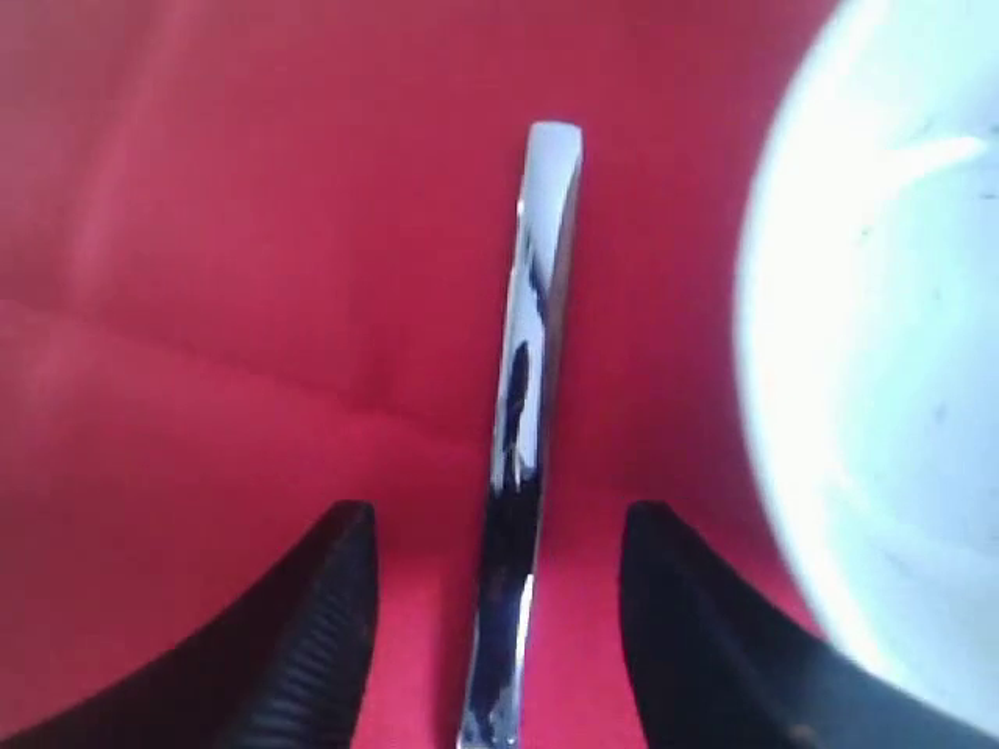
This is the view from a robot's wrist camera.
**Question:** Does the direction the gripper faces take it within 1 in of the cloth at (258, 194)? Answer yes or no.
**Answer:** No

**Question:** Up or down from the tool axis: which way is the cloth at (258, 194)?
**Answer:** up

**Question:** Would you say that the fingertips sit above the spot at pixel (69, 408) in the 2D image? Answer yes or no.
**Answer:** No

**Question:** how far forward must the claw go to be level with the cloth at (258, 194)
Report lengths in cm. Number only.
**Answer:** 3.9

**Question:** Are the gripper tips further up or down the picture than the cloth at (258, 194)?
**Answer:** Down

